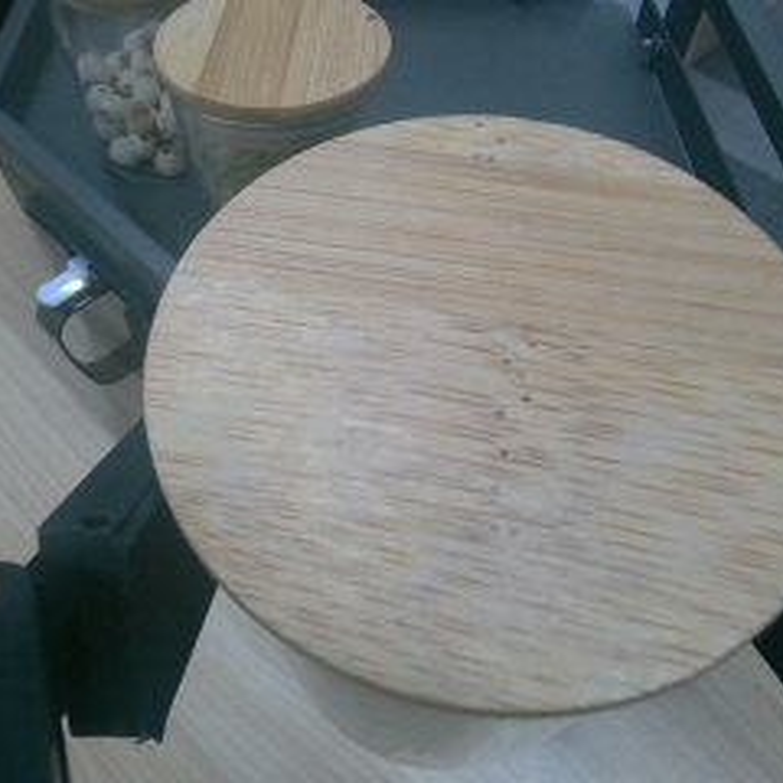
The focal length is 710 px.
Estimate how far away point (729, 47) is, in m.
0.269
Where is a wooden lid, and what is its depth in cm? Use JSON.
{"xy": [262, 57], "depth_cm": 18.5}
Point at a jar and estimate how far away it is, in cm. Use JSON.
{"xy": [112, 79], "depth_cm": 23.8}
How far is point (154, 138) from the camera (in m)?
0.256
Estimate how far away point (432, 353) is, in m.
0.060
